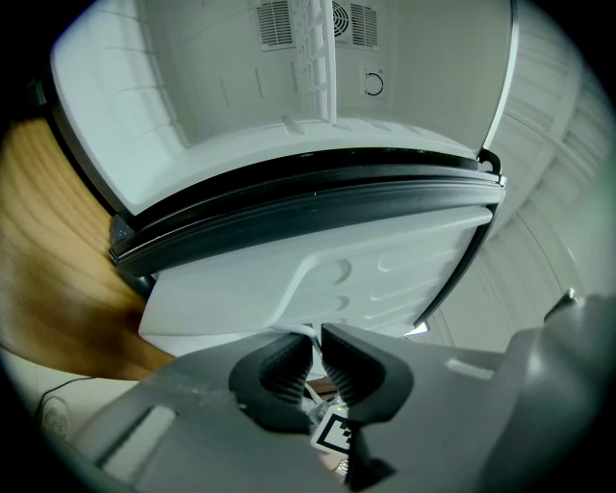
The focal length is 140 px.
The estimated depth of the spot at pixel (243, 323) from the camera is 7.1 cm.
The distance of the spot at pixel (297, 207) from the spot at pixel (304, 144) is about 5.6 cm.
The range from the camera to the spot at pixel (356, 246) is 9.2 cm.
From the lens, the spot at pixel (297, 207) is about 7.6 cm away.
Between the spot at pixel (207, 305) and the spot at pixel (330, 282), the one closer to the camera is the spot at pixel (207, 305).
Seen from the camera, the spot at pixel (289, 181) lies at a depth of 7.3 cm.
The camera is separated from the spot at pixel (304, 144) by 9.2 cm.
